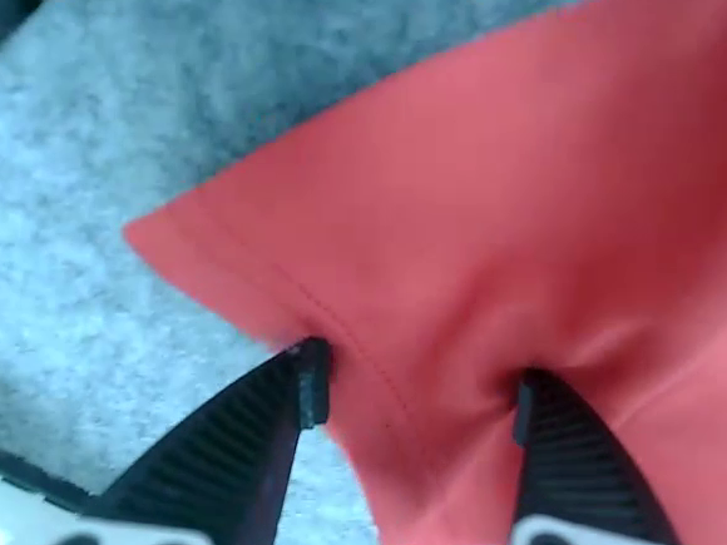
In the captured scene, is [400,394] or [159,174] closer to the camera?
[159,174]

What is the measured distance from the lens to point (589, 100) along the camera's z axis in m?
0.081

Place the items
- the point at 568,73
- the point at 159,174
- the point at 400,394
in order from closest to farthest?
the point at 568,73
the point at 159,174
the point at 400,394

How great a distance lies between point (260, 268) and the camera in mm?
112

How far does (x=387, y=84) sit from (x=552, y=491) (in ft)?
0.216

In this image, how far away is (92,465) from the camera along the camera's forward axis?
170 millimetres

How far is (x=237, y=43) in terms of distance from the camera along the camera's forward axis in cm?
8.4

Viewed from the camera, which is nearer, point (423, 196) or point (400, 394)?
point (423, 196)

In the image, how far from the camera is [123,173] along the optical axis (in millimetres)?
103

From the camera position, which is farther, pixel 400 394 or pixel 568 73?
pixel 400 394

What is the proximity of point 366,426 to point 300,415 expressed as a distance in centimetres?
2.2

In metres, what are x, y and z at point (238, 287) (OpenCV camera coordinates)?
(-0.026, 0.003, 0.116)

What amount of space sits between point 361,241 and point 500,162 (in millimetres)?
29

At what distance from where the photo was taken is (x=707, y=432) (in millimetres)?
115

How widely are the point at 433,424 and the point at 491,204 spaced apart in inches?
2.15

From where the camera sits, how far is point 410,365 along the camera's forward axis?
0.116m

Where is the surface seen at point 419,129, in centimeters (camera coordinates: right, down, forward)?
(0.9, -2.2, 8.8)

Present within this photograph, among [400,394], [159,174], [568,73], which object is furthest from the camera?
[400,394]

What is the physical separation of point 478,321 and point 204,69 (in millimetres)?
64

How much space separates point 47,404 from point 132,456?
0.027m

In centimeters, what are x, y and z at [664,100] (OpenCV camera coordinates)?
(4.3, -2.4, 7.9)

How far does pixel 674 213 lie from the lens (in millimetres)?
90

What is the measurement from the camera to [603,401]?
0.109 metres
